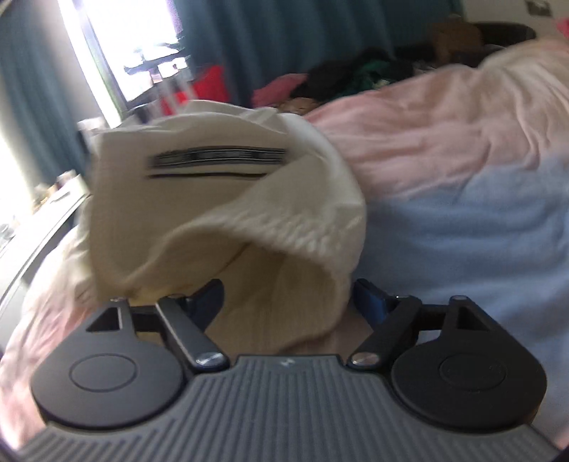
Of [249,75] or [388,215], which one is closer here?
[388,215]

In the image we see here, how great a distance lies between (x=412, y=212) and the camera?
0.681 ft

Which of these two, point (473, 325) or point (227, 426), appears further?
point (473, 325)

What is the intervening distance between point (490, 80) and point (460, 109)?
0.468ft

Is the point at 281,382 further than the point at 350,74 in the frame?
No

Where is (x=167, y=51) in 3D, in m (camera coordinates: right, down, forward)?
(-0.571, -0.803, 0.945)

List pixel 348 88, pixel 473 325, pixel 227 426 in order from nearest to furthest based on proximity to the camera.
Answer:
pixel 227 426 < pixel 473 325 < pixel 348 88

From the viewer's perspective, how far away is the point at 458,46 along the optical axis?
90.4 centimetres

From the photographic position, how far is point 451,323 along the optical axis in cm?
6.8

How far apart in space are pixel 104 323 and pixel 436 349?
0.100 metres

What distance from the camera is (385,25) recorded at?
1.127 m

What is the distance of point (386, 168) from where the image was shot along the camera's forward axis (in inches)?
10.40

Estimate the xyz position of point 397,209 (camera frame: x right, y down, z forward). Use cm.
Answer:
(9.2, -1.2, 21.6)

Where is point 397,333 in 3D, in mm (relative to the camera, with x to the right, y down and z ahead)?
(31, 32, 68)

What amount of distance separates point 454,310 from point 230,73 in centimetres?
156.2

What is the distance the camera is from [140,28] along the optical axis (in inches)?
46.49

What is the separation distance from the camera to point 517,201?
0.551ft

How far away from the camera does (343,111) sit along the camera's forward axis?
1.265ft

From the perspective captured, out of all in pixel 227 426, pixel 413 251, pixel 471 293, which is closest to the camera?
pixel 227 426

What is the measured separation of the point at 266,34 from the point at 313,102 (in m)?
0.596

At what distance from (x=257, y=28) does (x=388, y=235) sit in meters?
1.481

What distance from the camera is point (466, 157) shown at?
0.230m

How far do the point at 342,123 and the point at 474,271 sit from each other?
282 millimetres
